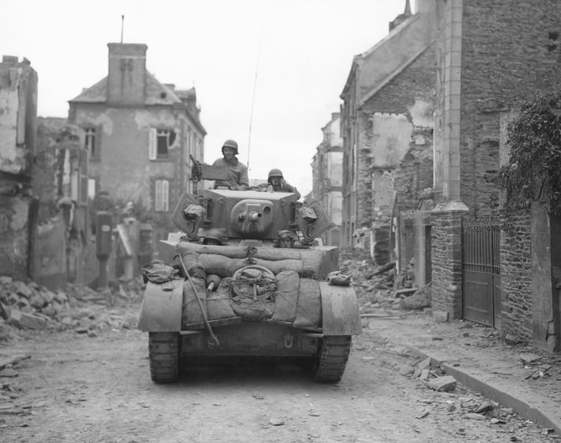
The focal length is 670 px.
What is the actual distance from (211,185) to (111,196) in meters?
25.7

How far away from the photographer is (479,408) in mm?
6836

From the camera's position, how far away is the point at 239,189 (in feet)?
35.2

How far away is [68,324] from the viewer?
13492mm

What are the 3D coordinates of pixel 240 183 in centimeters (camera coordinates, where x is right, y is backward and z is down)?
(-66, -1100, -63)

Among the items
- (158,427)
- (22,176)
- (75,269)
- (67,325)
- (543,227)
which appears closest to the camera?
(158,427)

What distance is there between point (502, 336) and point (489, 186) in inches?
208

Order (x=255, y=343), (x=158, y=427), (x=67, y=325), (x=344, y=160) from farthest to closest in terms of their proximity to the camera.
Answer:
(x=344, y=160) > (x=67, y=325) > (x=255, y=343) > (x=158, y=427)

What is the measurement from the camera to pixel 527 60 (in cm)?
1509

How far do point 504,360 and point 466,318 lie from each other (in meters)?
4.32

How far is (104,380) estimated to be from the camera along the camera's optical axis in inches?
322

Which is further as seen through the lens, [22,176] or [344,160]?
[344,160]

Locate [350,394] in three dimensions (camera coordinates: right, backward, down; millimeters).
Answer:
(783, -7578, 1948)

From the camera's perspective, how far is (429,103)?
1093 inches

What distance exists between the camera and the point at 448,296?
13.9 metres

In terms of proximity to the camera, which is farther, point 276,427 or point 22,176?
point 22,176

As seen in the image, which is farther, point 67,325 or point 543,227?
point 67,325

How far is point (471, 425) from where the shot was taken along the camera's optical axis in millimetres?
6316

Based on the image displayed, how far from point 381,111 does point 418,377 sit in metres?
20.3

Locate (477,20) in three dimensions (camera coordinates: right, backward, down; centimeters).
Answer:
(438, -1494, -445)

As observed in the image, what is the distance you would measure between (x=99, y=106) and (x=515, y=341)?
30.5m

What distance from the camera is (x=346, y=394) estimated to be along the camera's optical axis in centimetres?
761

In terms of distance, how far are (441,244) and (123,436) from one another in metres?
10.1
